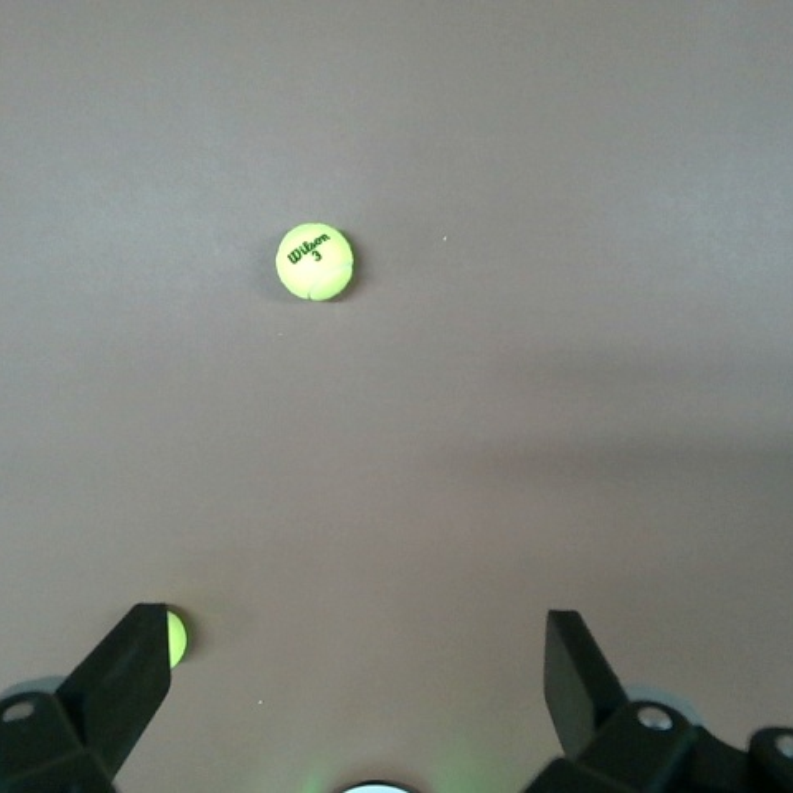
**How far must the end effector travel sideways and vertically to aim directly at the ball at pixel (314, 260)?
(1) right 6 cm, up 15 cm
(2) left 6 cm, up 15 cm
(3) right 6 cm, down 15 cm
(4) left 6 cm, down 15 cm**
2

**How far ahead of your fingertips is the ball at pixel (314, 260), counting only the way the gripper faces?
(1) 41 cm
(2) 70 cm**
1

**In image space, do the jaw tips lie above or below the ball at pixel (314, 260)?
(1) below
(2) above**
1

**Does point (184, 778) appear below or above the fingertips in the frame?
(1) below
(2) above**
1

